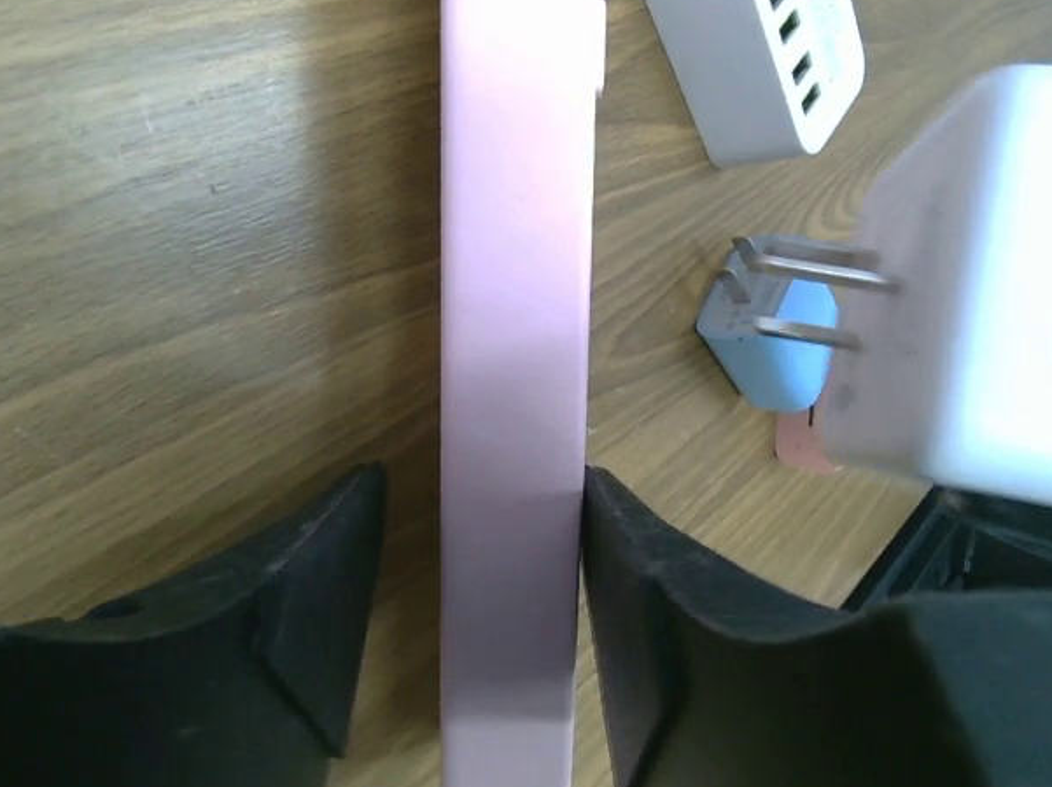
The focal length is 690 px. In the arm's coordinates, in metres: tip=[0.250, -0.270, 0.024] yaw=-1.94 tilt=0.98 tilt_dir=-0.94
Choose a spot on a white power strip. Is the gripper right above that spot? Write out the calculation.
White power strip: pixel (765, 51)
Going straight down, the gripper lands at: (476, 477)
Offset right in the picture: about 0.086 m
Offset up in the picture: about 0.105 m
Picture right, in the arm's axes = (cos(yaw), sin(yaw)) = (cos(-1.94), sin(-1.94)) = (-0.361, -0.933)
Picture up, in the arm's axes = (-sin(yaw), cos(yaw)) = (0.933, -0.361)
Move = offset right * picture right + offset up * picture up = 0.086 * (-0.361, -0.933) + 0.105 * (0.933, -0.361) = (0.067, -0.118) m
Target = tip + move = (0.250, -0.270) + (0.067, -0.118) = (0.317, -0.388) m
Length of the move = sqrt(0.067^2 + (-0.118)^2) = 0.136 m
Lined up (within 0.02 m)? 0.136 >= 0.02, so no
